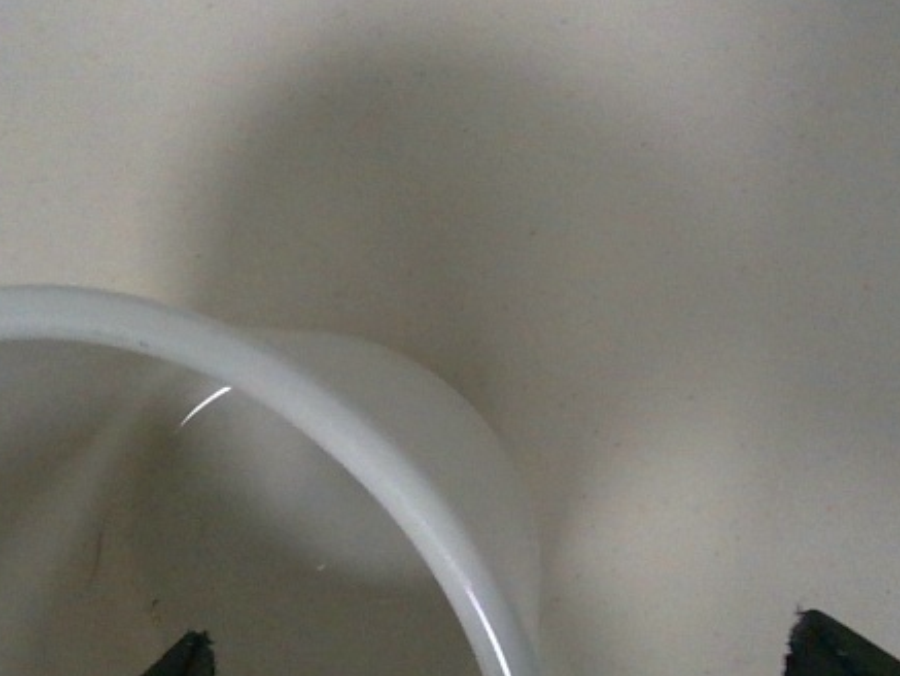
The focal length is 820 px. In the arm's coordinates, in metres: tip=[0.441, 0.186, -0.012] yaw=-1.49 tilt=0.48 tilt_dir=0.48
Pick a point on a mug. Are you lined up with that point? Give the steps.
Mug: at (419, 466)
Spot straight below the gripper: (499, 545)
Error right in the image ≈ -0.002 m
Error up in the image ≈ 0.023 m
Image right, in the arm's axes = (cos(yaw), sin(yaw)) = (cos(-1.49), sin(-1.49)) = (0.081, -0.997)
Image up, in the arm's axes = (-sin(yaw), cos(yaw)) = (0.997, 0.081)
Move = error right * image right + error up * image up = -0.002 * (0.081, -0.997) + 0.023 * (0.997, 0.081) = (0.023, 0.004) m
New position = tip + move = (0.441, 0.186) + (0.023, 0.004) = (0.464, 0.190) m
Length of the move = sqrt(0.023^2 + 0.004^2) = 0.023 m
Lined up (within 0.02 m)? 0.023 >= 0.02, so no
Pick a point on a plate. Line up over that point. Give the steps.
Plate: at (336, 549)
Spot straight below the gripper: (499, 545)
Error right in the image ≈ -0.031 m
Error up in the image ≈ 0.000 m
Image right, in the arm's axes = (cos(yaw), sin(yaw)) = (cos(-1.49), sin(-1.49)) = (0.081, -0.997)
Image up, in the arm's axes = (-sin(yaw), cos(yaw)) = (0.997, 0.081)
Move = error right * image right + error up * image up = -0.031 * (0.081, -0.997) + 0.000 * (0.997, 0.081) = (-0.003, 0.031) m
New position = tip + move = (0.441, 0.186) + (-0.003, 0.031) = (0.438, 0.217) m
Length of the move = sqrt((-0.003)^2 + 0.031^2) = 0.031 m
Lined up to begin with (within 0.02 m)? 0.031 >= 0.02, so no
